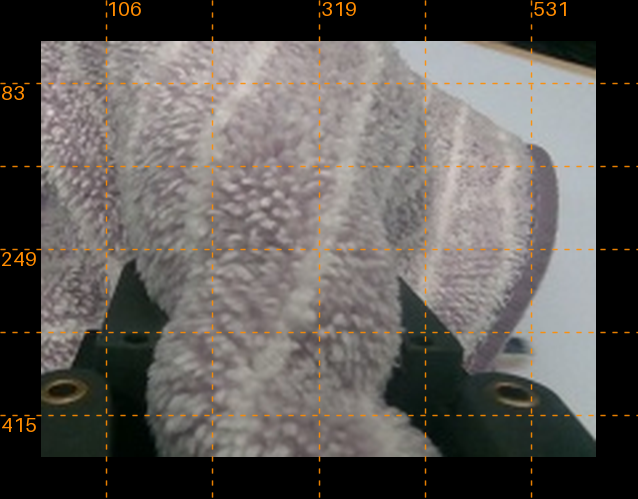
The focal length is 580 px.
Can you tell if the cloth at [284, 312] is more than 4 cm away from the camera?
Yep.
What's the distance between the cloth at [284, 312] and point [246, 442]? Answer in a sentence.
The real-world distance between the cloth at [284, 312] and point [246, 442] is approximately 1.7 cm.
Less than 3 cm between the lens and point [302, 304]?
Nope.
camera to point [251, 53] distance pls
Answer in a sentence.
The distance from the camera to point [251, 53] is 9.5 cm.
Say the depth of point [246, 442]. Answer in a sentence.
The depth at point [246, 442] is 6.0 cm.
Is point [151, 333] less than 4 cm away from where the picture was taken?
Nope.
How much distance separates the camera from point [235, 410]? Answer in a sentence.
Point [235, 410] has a depth from the camera of 6.2 cm.
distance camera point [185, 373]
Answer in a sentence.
Point [185, 373] has a depth from the camera of 6.5 cm.
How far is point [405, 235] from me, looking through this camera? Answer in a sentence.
Along the camera's viewing axis, point [405, 235] is 13.3 cm out.
